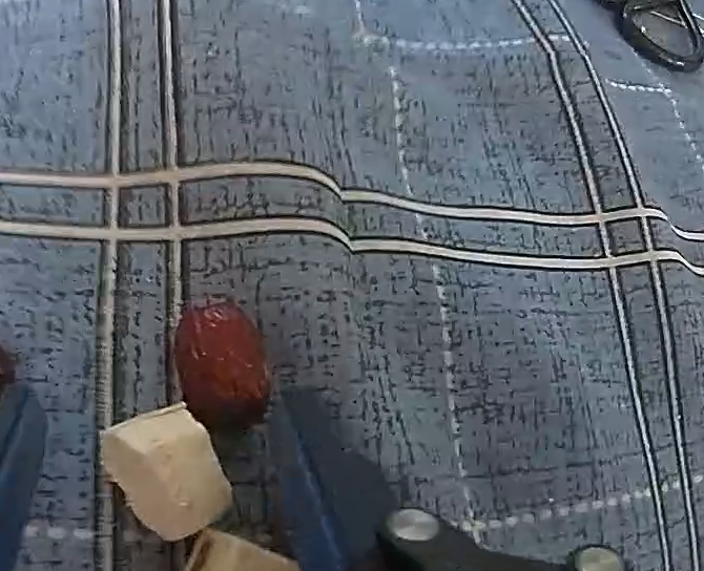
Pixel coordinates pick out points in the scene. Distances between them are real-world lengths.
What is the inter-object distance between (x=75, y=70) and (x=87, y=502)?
11.3 centimetres

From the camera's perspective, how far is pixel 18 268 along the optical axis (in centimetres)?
13.1

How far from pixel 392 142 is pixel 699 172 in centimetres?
14.8

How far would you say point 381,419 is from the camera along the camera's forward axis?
0.481ft

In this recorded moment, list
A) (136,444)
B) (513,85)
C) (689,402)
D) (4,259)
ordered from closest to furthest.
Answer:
1. (136,444)
2. (4,259)
3. (689,402)
4. (513,85)

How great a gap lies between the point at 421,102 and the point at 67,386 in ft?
0.438

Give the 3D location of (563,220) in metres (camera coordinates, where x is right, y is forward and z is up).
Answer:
(0.068, 0.196, 0.019)

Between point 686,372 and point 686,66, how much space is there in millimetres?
166

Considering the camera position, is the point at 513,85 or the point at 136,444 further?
the point at 513,85

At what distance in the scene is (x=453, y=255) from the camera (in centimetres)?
17.4

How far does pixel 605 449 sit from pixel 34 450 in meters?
0.145

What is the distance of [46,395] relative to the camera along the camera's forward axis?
12.3 cm

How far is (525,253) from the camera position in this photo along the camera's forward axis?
0.185 meters

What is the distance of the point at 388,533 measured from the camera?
0.076 meters

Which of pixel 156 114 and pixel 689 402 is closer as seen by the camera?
pixel 156 114

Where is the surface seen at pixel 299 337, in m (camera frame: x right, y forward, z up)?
(-0.012, 0.147, -0.012)

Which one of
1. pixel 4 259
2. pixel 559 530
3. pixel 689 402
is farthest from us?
pixel 689 402

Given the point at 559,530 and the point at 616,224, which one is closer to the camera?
the point at 559,530

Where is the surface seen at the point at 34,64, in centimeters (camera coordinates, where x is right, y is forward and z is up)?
(-8.5, 15.4, 6.1)

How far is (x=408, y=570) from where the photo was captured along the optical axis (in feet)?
0.237

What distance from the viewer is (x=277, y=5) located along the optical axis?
193mm

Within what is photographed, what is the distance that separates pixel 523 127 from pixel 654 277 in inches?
2.60

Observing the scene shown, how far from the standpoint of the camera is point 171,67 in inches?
6.56
